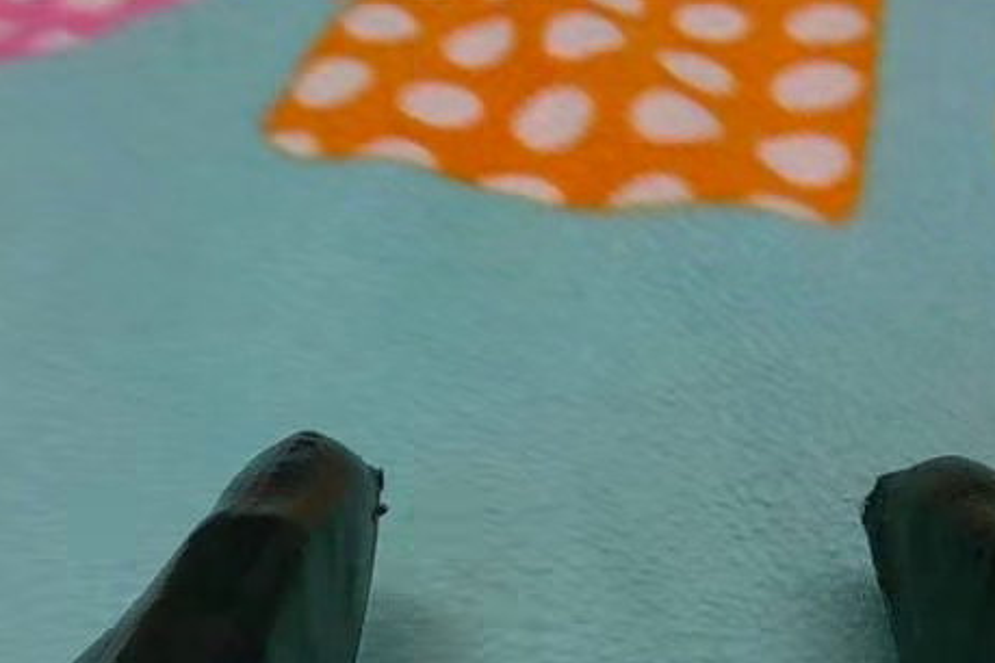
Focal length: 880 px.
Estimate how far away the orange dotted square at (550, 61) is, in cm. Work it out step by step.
Real size ≈ 13.6 cm
Edges: (310, 48), (875, 80)
Apparent size = √((875 - 310)² + (80 - 48)²) = 566 px
Depth = focal length · real size / apparent size = 880 · 13.6 / 566 = 21.1 cm
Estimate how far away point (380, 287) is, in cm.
16.3
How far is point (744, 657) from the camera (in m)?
0.116
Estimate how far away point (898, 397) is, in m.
0.141
